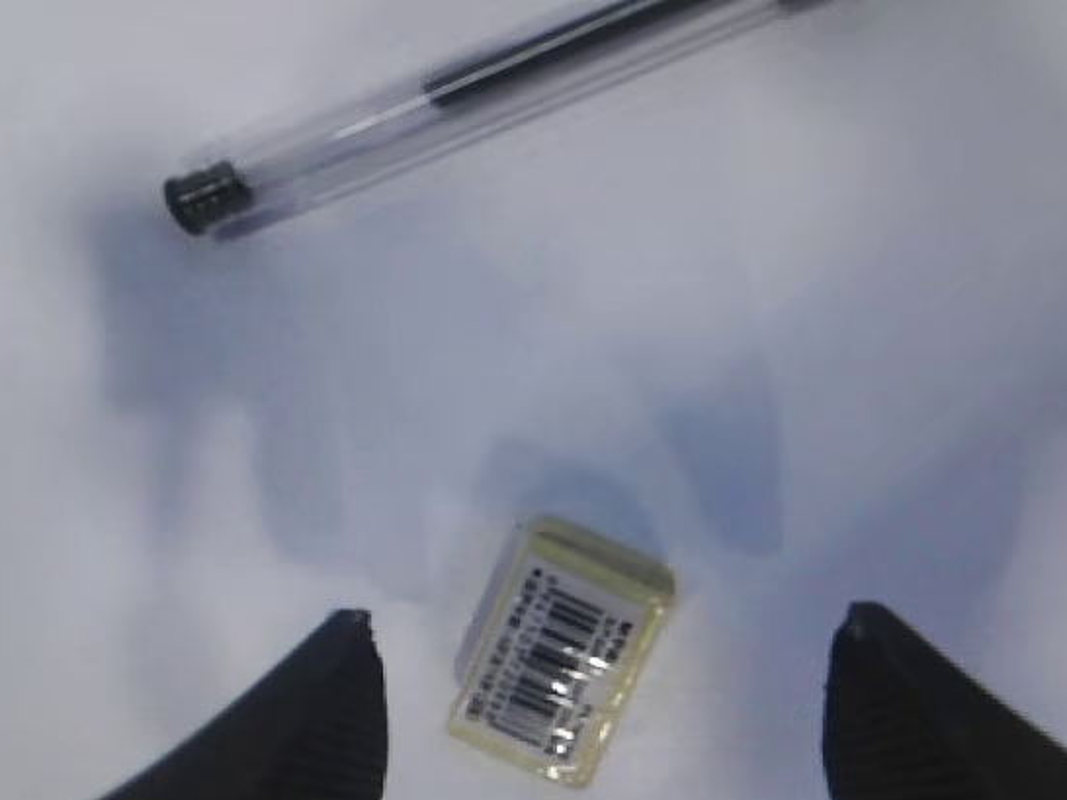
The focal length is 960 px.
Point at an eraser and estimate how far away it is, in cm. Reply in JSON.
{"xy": [559, 650], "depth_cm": 12.9}
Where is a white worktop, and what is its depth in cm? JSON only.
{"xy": [917, 292], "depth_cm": 13.2}
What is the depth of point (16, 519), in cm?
14.8
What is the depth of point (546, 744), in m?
0.13
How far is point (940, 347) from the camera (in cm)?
13.3
